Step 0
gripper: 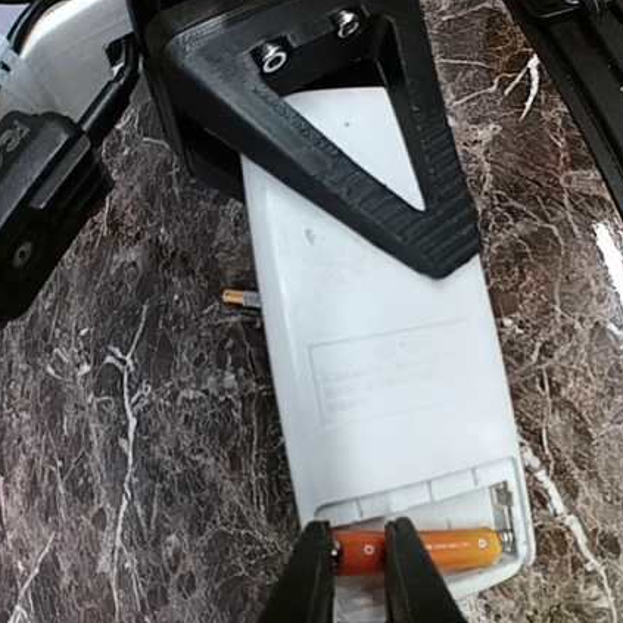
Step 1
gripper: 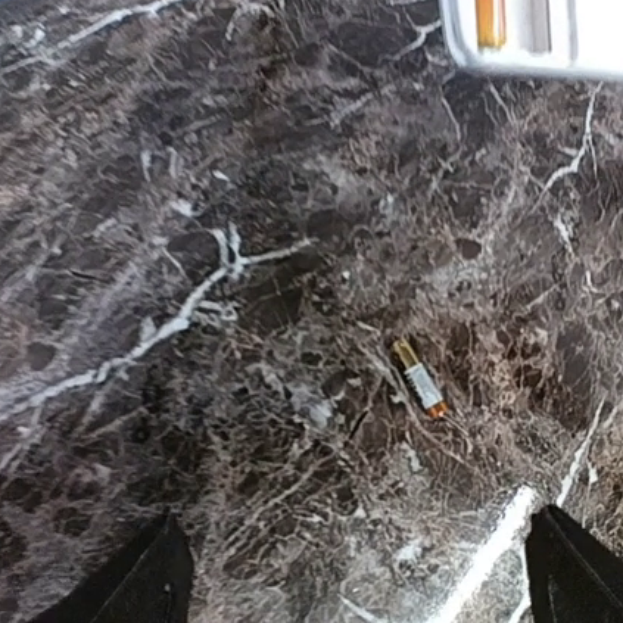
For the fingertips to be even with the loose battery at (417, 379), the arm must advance 14 centimetres.
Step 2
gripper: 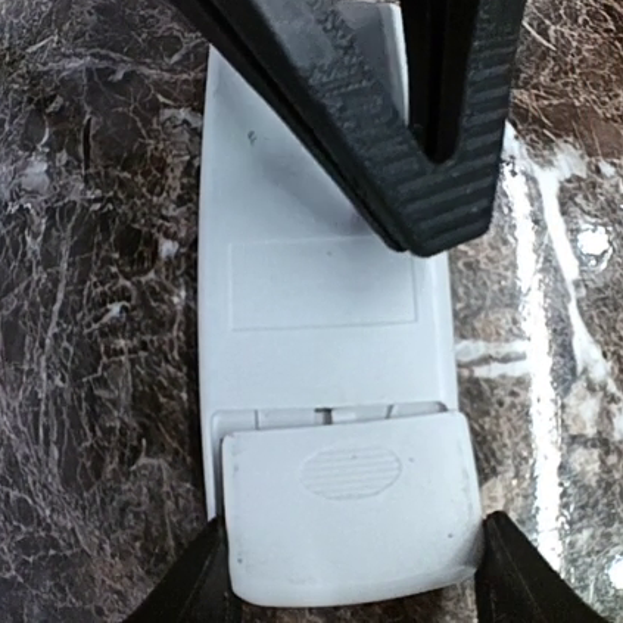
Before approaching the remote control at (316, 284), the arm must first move 1 centimetre to the left and 4 centimetres up.
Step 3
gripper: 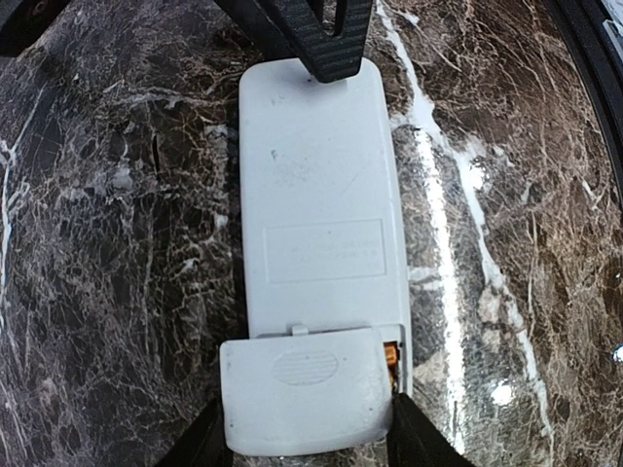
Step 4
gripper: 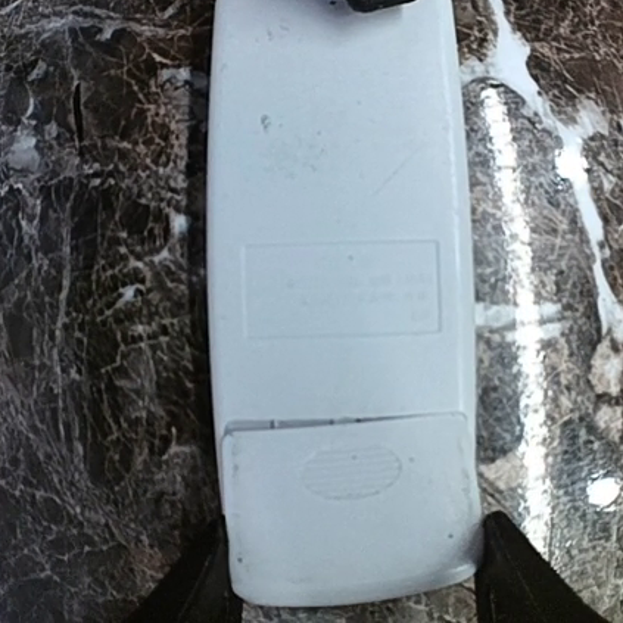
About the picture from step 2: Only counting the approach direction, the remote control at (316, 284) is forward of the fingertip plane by 3 centimetres.
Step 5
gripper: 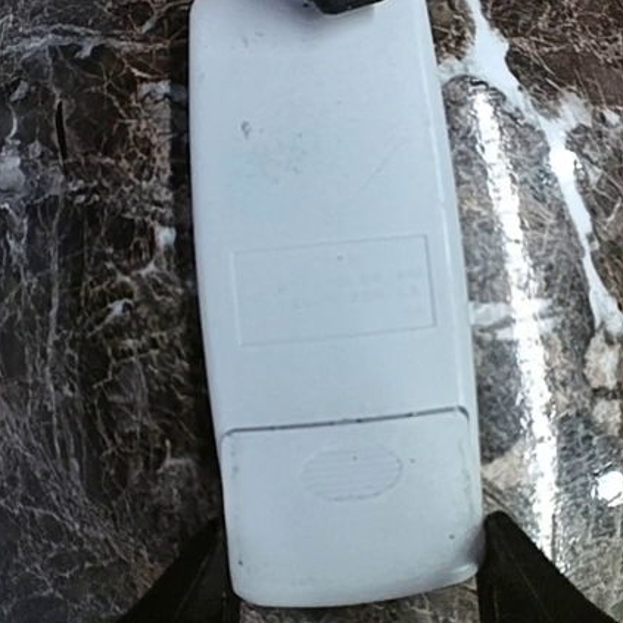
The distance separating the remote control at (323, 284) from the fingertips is 5 centimetres.
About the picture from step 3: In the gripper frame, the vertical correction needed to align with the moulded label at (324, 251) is 4 centimetres up.
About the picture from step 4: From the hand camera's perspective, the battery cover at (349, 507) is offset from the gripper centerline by 1 centimetre up.
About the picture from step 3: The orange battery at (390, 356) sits 3 centimetres from the gripper's fingertips.
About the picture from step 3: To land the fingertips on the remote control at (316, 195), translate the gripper 0 centimetres to the right, 6 centimetres up and 4 centimetres forward.
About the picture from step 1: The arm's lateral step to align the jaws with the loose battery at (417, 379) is 3 centimetres to the right.
